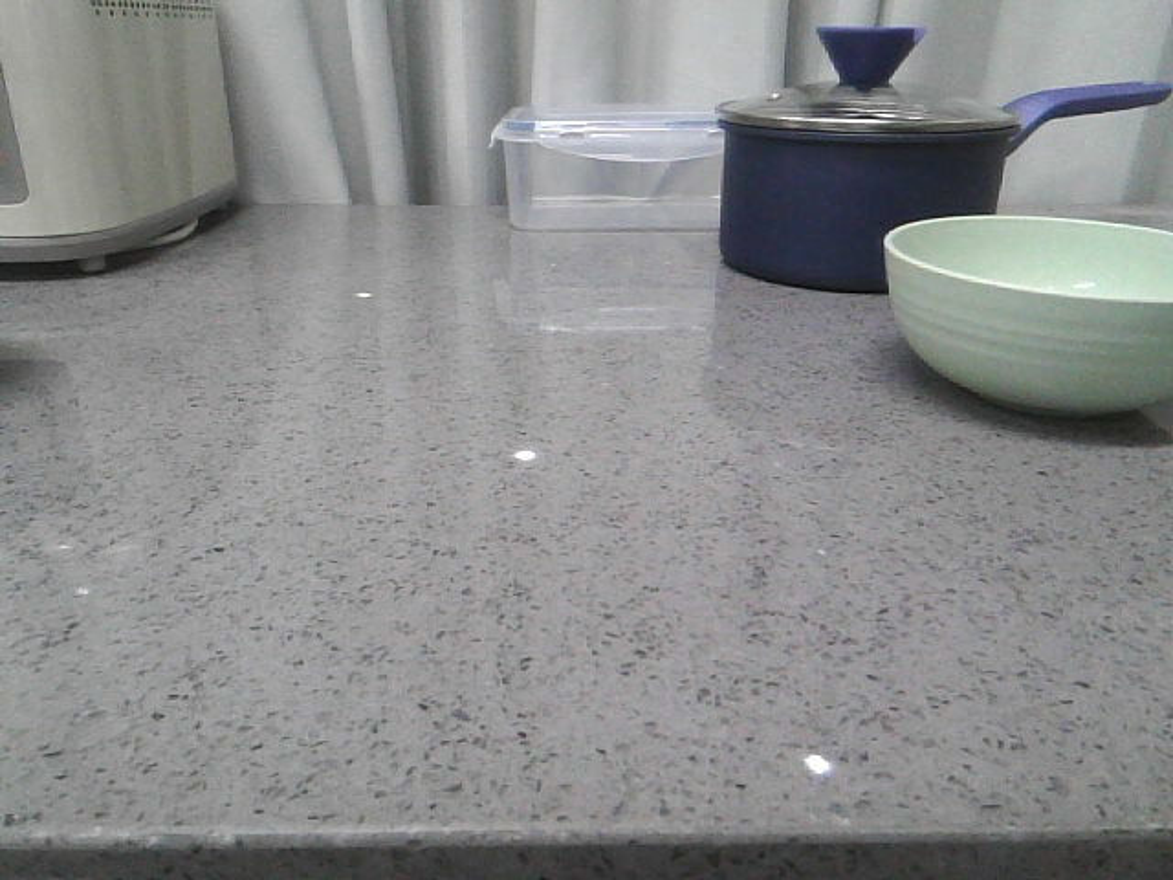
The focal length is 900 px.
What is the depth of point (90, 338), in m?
0.528
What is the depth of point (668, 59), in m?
0.752
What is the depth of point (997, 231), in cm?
40.7
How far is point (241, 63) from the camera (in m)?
0.700
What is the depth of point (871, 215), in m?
0.478
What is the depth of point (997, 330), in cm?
30.8
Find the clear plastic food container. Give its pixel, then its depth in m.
(536, 138), 0.619 m
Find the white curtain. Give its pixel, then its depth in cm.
(338, 101), 78.8 cm
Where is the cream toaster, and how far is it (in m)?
(118, 134), 0.519 m
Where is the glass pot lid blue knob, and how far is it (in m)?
(871, 55), 0.502 m
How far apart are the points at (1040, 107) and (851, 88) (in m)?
0.150
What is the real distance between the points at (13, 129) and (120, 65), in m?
0.073
